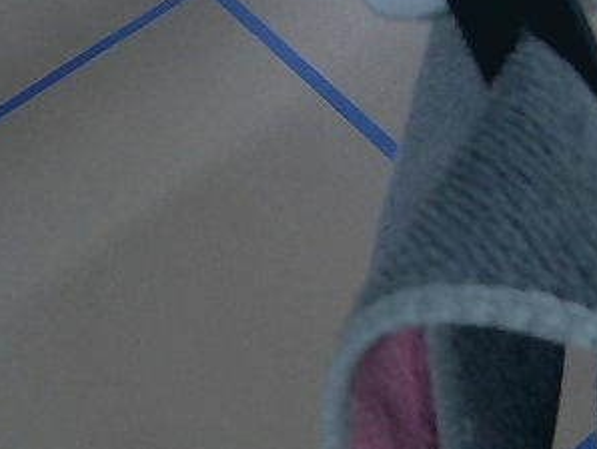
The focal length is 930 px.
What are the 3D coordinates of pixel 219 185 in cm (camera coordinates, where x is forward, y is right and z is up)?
(53.7, -4.6, 2.3)

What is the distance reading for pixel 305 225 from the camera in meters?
0.509

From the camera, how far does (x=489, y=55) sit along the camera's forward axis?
5.67 inches

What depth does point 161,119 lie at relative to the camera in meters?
0.575

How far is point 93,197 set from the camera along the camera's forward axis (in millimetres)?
553

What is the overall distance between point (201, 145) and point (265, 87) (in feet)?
0.180

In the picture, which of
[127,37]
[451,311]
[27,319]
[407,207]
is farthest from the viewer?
[127,37]

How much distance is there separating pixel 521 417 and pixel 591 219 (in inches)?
2.04

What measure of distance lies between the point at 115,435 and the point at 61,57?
0.277m

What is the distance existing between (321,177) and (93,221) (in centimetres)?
13.6

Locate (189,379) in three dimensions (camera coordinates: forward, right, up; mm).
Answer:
(474, -55, -79)

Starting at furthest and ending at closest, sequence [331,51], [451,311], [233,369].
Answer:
[331,51], [233,369], [451,311]

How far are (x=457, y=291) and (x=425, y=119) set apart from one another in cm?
5.4

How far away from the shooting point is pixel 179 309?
1.631 feet

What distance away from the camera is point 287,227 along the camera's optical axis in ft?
1.676

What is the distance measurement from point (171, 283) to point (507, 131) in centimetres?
39.0

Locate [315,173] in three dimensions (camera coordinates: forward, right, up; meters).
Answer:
(0.527, 0.010, 0.029)

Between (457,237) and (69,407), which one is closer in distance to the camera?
(457,237)

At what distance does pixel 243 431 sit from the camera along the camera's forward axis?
0.452 metres

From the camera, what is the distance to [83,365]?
492mm

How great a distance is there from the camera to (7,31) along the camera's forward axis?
25.62 inches

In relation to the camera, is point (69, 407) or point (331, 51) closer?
point (69, 407)
